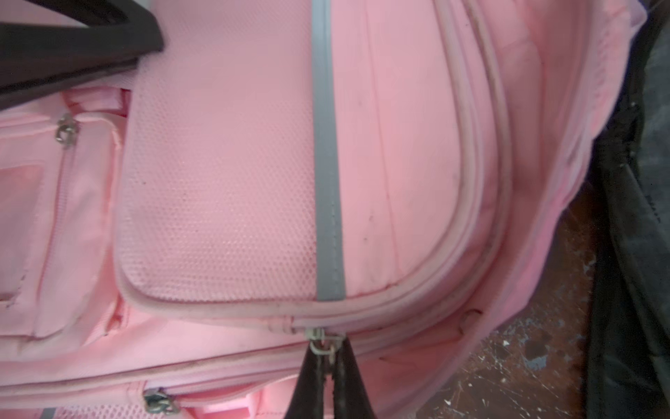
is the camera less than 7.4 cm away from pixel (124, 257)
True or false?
False.

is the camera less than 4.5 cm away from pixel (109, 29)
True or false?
False.

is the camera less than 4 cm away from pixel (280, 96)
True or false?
False.

